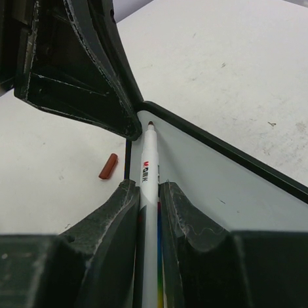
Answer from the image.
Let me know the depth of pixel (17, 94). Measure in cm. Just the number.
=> 19
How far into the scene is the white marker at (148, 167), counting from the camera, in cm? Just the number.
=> 15
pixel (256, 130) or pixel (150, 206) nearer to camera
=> pixel (150, 206)
